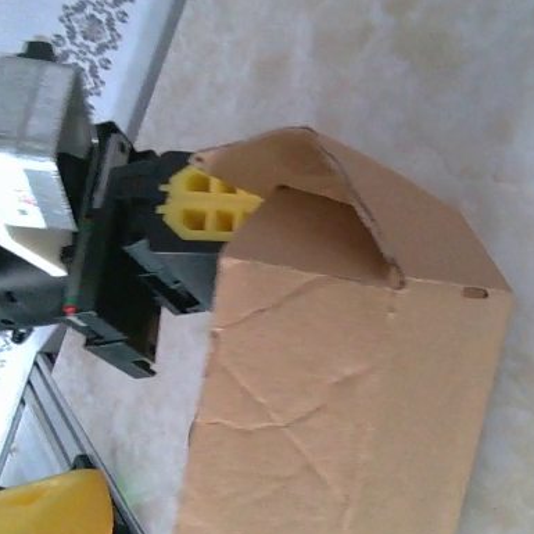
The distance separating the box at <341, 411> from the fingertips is 5 cm.
